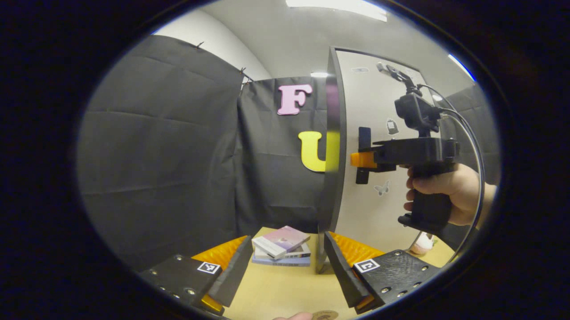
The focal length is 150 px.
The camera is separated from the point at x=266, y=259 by 0.54 meters.
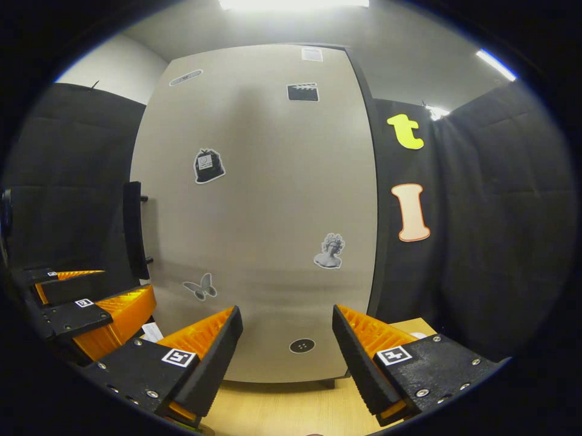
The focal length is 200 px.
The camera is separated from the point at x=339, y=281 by 0.25 meters.
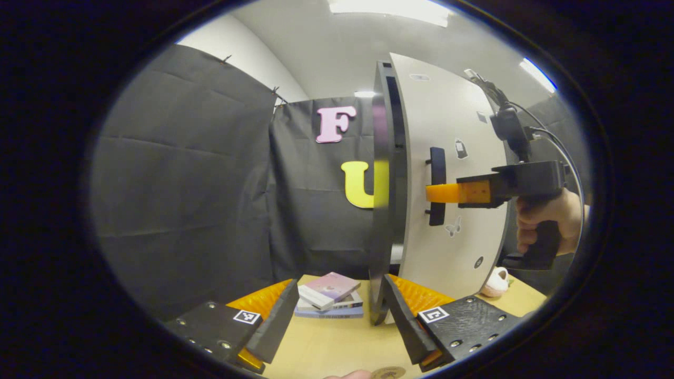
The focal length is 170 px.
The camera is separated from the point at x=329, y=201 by 1.15 meters.
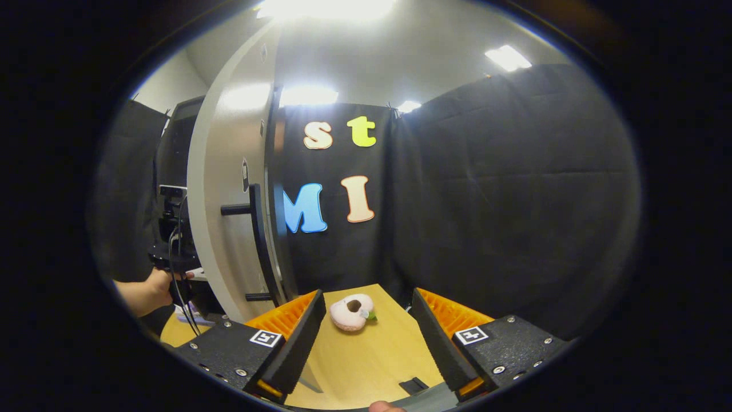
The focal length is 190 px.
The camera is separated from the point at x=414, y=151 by 0.95 meters.
